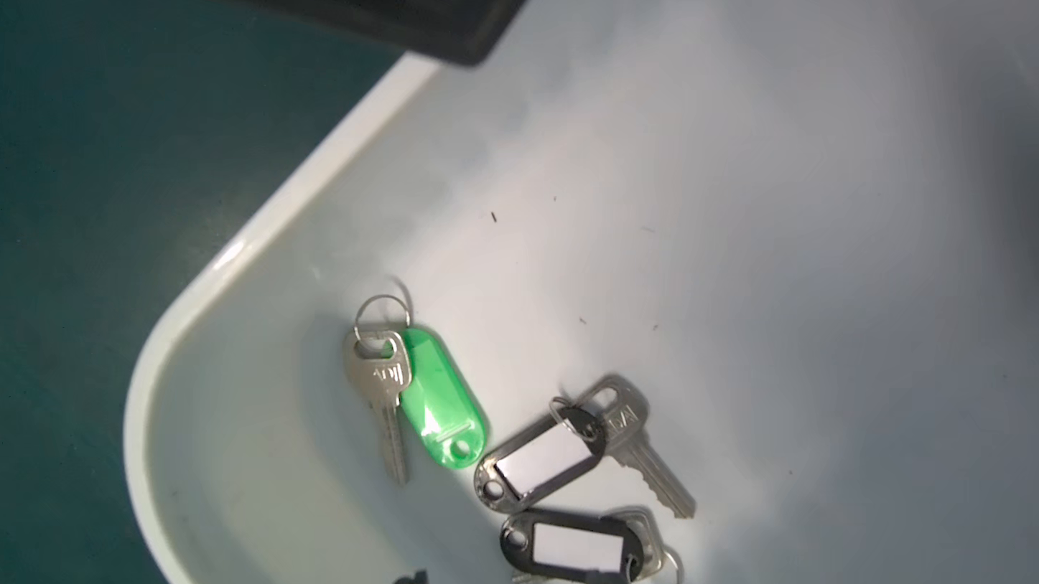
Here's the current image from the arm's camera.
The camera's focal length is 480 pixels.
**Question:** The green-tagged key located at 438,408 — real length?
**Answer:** ~41 millimeters

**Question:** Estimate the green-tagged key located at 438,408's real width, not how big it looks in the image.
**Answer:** ~22 millimeters

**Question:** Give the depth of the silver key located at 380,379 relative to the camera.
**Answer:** ~160 millimeters

